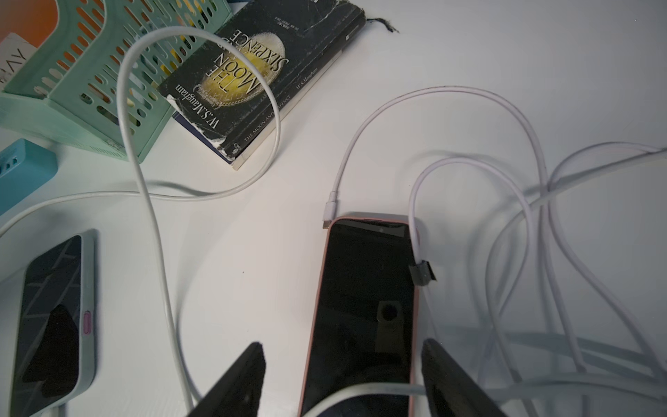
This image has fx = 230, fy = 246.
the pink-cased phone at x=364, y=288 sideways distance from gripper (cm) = 2.0 right
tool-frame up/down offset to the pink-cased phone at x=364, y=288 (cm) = 3.7 down
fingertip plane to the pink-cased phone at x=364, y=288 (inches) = 2.9
